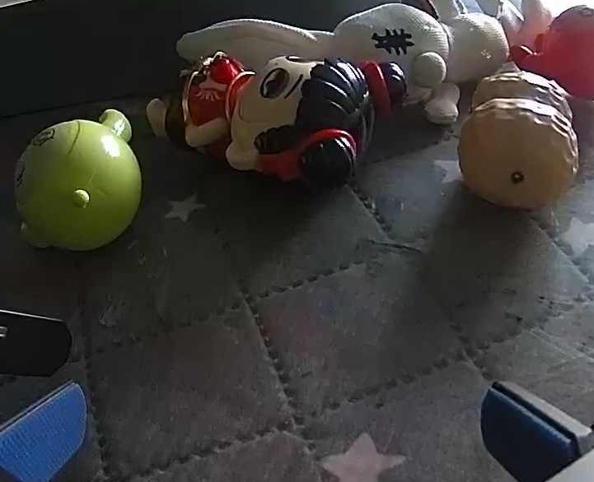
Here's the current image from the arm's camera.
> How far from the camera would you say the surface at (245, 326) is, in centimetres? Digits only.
20.2
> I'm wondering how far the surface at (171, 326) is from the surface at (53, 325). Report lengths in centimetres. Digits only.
4.2
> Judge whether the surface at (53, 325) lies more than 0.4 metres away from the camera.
No.
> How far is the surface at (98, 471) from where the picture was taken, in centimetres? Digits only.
16.4
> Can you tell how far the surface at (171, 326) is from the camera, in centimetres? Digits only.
20.5
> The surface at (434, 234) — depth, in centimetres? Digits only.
22.7
